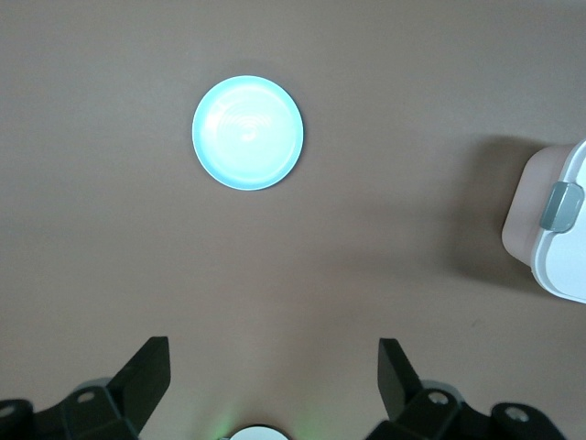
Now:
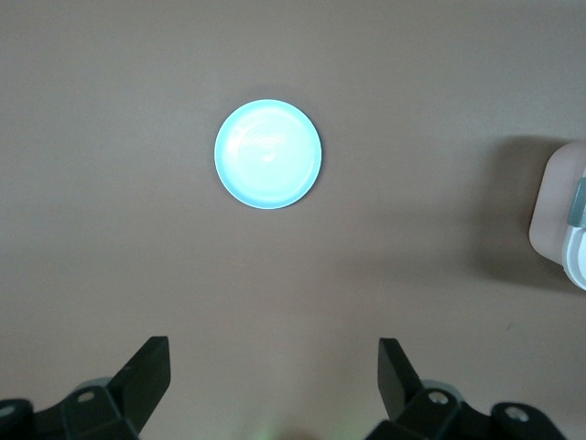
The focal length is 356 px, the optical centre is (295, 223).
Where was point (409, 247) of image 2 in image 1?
[385, 239]
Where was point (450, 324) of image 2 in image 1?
[419, 317]
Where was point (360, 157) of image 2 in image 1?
[342, 144]
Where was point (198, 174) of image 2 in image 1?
[173, 149]
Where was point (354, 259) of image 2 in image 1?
[329, 248]
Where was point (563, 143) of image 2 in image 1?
[543, 146]
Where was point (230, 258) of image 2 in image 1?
[202, 239]
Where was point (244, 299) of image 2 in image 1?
[214, 281]
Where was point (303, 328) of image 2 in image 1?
[273, 314]
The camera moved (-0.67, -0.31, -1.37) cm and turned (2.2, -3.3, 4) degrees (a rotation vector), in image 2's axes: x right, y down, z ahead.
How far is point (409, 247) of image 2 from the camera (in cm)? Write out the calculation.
In image 1: (385, 239)
Lens distortion: small
With the camera's turn undone = (385, 239) rotated by (-2.2, 3.3, -4) degrees = (409, 246)
Parallax in y = 246 - 247 = -1 px, too small to triangulate
Depth ≈ 63.6 cm
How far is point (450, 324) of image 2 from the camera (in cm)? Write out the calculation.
In image 1: (419, 317)
Lens distortion: small
With the camera's turn undone = (419, 317) rotated by (-2.2, 3.3, -4) degrees = (451, 324)
Parallax in x = 451 - 450 = 1 px, too small to triangulate
Depth ≈ 65.4 cm
